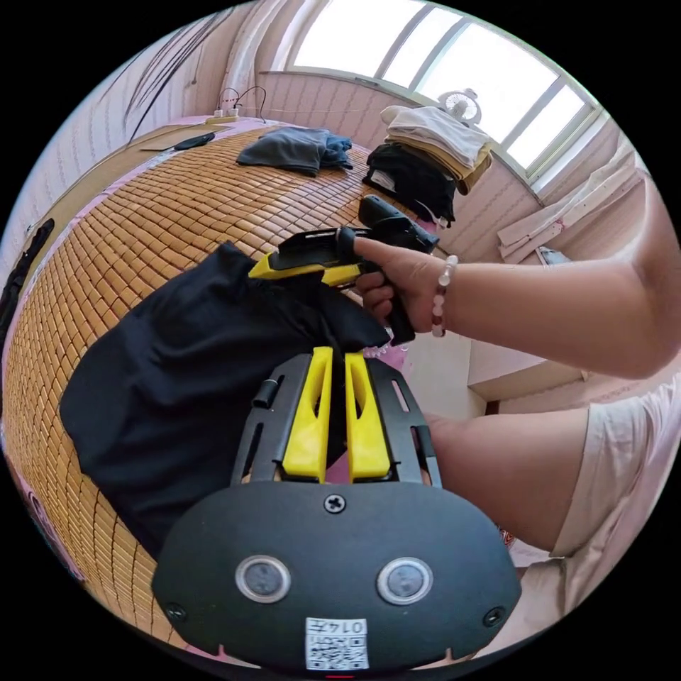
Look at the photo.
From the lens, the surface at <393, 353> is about 0.365 meters away.
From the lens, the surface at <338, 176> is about 0.560 meters away.
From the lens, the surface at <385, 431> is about 0.072 meters away.
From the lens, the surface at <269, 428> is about 0.070 meters away.
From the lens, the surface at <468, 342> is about 1.489 meters away.
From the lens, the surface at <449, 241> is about 1.797 meters away.
